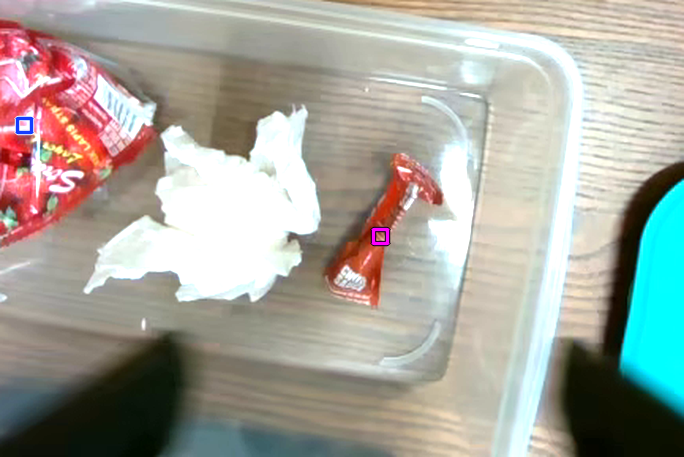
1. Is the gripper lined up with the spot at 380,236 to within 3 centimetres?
no
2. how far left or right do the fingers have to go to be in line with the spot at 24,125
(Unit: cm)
17 centimetres to the left
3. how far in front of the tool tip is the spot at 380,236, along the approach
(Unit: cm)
roughly 15 centimetres
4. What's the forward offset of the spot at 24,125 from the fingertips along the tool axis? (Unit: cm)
roughly 16 centimetres
